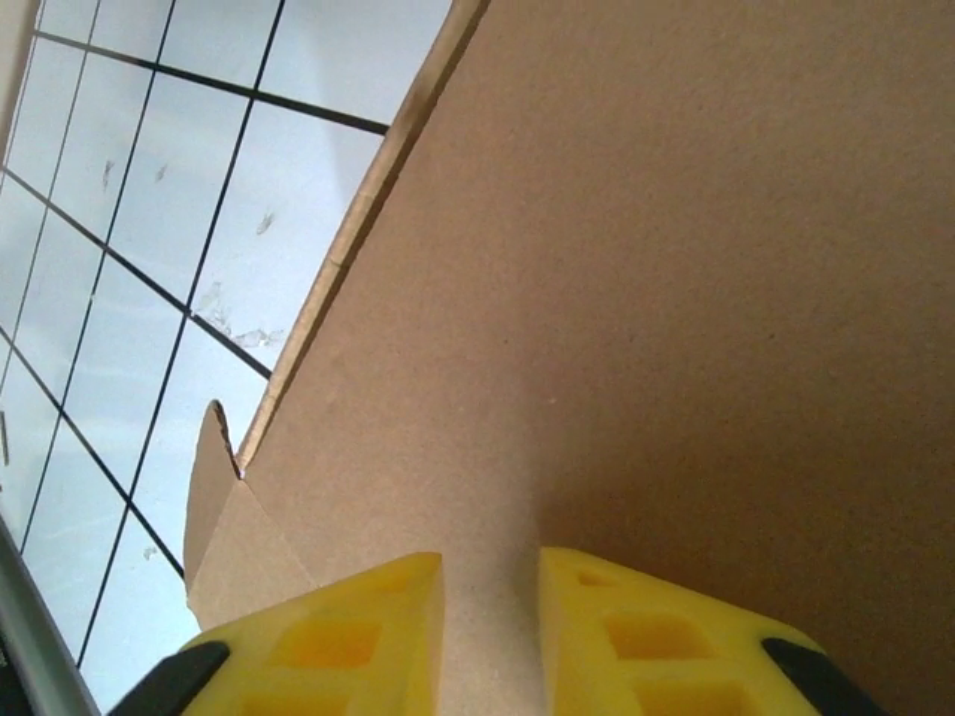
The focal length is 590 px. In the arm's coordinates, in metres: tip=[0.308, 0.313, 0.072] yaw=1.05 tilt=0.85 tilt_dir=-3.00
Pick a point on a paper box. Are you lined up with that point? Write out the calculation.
Paper box: at (672, 299)
Spot straight below the gripper: (516, 574)
Offset right in the picture ≈ 0.030 m
Offset up in the picture ≈ 0.042 m
Picture right, in the arm's axes = (cos(yaw), sin(yaw)) = (cos(1.05), sin(1.05)) = (0.498, 0.867)
Picture up, in the arm's axes = (-sin(yaw), cos(yaw)) = (-0.867, 0.498)
Move = offset right × picture right + offset up × picture up = 0.030 × (0.498, 0.867) + 0.042 × (-0.867, 0.498) = (-0.021, 0.047) m
Target = tip + move = (0.308, 0.313) + (-0.021, 0.047) = (0.287, 0.360) m
Length of the move = √((-0.021)² + 0.047²) = 0.051 m
Lined up (within 0.02 m)? 0.051 ≥ 0.02, so no
